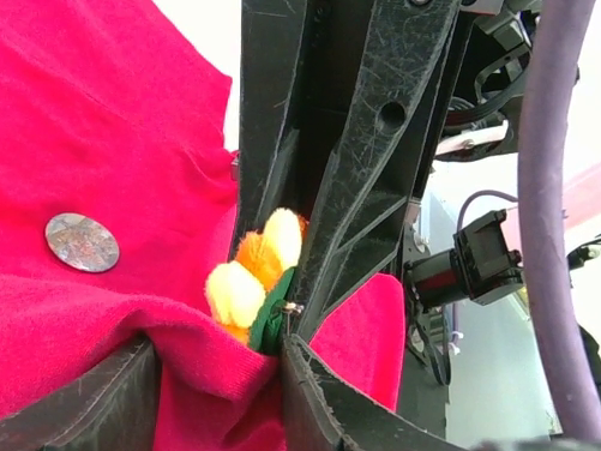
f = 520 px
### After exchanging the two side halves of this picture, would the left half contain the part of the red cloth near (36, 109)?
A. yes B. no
B

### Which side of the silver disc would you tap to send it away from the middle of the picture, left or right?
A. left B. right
B

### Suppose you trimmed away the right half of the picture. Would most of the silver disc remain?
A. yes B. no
A

